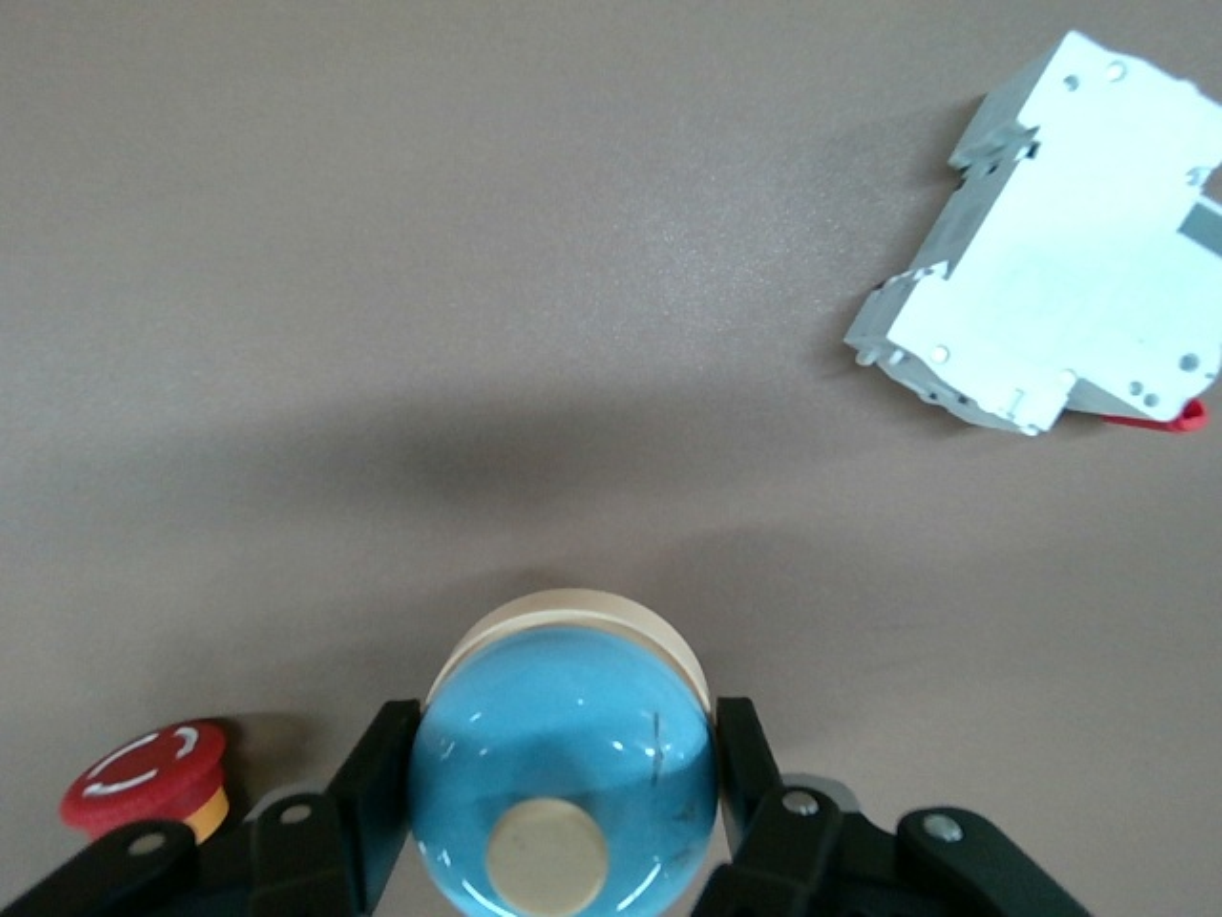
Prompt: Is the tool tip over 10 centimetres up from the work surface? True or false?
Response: false

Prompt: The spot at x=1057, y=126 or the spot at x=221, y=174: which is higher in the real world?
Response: the spot at x=1057, y=126

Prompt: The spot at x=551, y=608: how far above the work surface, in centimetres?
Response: 5.4 centimetres

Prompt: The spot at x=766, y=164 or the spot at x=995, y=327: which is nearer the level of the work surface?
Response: the spot at x=766, y=164

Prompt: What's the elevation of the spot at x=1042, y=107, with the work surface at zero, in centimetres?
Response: 3.4 centimetres

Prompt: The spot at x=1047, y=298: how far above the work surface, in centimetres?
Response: 3.4 centimetres

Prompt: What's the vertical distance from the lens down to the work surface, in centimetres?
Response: 19.7 centimetres

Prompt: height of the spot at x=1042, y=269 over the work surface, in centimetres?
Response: 3.4 centimetres

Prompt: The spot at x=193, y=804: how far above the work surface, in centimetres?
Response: 2.3 centimetres

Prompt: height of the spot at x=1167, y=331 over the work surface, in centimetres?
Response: 3.4 centimetres

